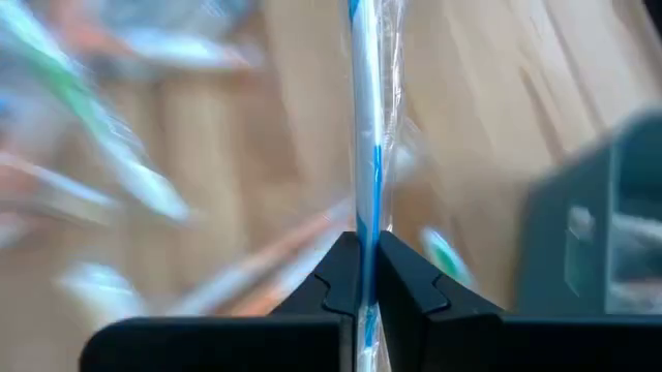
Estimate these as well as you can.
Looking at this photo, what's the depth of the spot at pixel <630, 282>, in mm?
208 mm
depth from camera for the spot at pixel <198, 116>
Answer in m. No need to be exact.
0.21 m
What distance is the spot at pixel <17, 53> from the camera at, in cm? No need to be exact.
18 cm
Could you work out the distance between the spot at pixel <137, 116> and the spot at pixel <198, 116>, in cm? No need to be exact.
4 cm
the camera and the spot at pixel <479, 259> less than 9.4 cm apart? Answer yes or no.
no
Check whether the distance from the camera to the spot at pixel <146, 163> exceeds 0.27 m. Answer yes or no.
no
